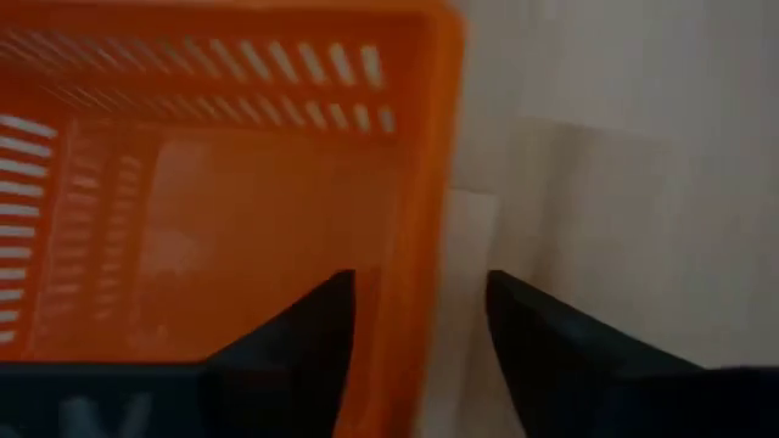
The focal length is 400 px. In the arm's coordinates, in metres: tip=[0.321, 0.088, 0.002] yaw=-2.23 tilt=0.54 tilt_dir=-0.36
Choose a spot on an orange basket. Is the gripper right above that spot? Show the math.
Orange basket: pixel (225, 128)
Where the gripper would land: (428, 291)
Gap right in the picture ≈ -0.066 m
Gap up in the picture ≈ 0.053 m
Picture right, in the arm's axes = (cos(yaw), sin(yaw)) = (cos(-2.23), sin(-2.23)) = (-0.612, -0.790)
Picture up, in the arm's axes = (-sin(yaw), cos(yaw)) = (0.790, -0.612)
Move = gap right × picture right + gap up × picture up = -0.066 × (-0.612, -0.790) + 0.053 × (0.790, -0.612) = (0.082, 0.020) m
New position = tip + move = (0.321, 0.088) + (0.082, 0.020) = (0.403, 0.108) m
Length of the move = √(0.082² + 0.020²) = 0.084 m
Lined up (within 0.02 m)? 0.084 ≥ 0.02, so no
